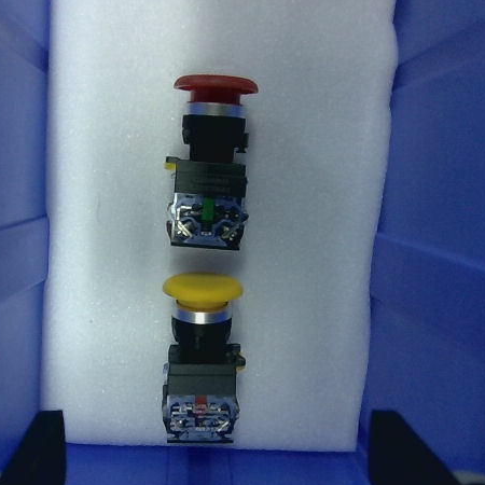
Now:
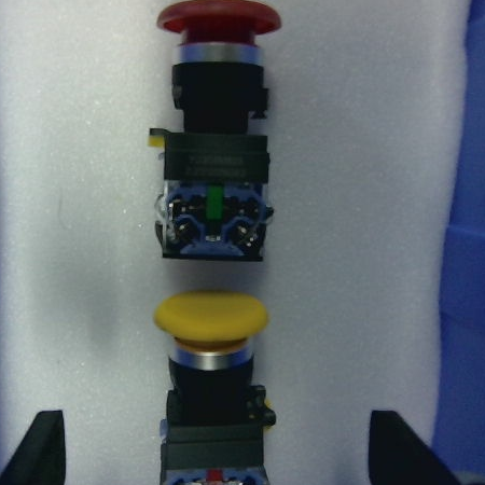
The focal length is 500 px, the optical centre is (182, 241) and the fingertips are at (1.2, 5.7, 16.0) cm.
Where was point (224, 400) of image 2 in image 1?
[209, 346]
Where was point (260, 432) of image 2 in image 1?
[234, 371]
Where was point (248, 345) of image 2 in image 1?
[228, 309]
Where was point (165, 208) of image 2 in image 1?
[174, 211]
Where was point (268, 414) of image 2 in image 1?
[240, 359]
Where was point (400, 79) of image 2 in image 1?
[343, 127]
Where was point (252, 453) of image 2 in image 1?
[228, 385]
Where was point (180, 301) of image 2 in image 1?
[181, 276]
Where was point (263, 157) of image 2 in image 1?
[242, 180]
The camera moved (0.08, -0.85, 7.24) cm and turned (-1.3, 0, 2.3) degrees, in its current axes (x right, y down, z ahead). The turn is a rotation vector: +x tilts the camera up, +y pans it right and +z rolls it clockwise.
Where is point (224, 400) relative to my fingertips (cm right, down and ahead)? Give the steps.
Same point in image 1: (209, 346)
Lens distortion: small
Without the rotation = (209, 346) rotated by (1.3, 0, -2.3) degrees = (213, 333)
Parallax in y = 333 − 400 = -67 px
Pixels from centre = 333 − 241 = 92 px
Depth = (focal length × move down − pixels from centre × move ahead) ÷ parallax = (500 × (-0.85) − 92 × 7.24) ÷ (-67) = (-425 − 666.08) ÷ (-67) = -1091.08 ÷ (-67) = 16.3 cm
Right of the camera = (x − centre x) × depth ÷ focal length = (224 − 182) × 16.3 ÷ 500 = 1.4 cm
Down from the camera = (y − centre y) × depth ÷ focal length = (400 − 241) × 16.3 ÷ 500 = 5.2 cm
Offset = (right, down, depth) − fingertips = (1.4, 5.2, 16.3) − (1.2, 5.7, 16.0) = (0.2, -0.5, 0.3) cm
Would the fingertips close on that exact spot? yes
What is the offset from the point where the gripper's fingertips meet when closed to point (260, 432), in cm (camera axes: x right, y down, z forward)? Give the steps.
Same point in image 1: (234, 371)
Lens distortion: small
Without the rotation = (234, 371) rotated by (1.3, 0, -2.3) degrees = (239, 357)
Parallax in y = 357 − 432 = -75 px
Pixels from centre = 357 − 241 = 116 px
Depth = (focal length × move down − pixels from centre × move ahead) ÷ parallax = (500 × (-0.85) − 116 × 7.24) ÷ (-75) = (-425 − 839.84) ÷ (-75) = -1264.84 ÷ (-75) = 16.9 cm
Right of the camera = (x − centre x) × depth ÷ focal length = (260 − 182) × 16.9 ÷ 500 = 2.6 cm
Down from the camera = (y − centre y) × depth ÷ focal length = (432 − 241) × 16.9 ÷ 500 = 6.5 cm
Offset = (right, down, depth) − fingertips = (2.6, 6.5, 16.9) − (1.2, 5.7, 16.0) = (1.4, 0.8, 0.9) cm
Would the fingertips close on that exact spot? maybe
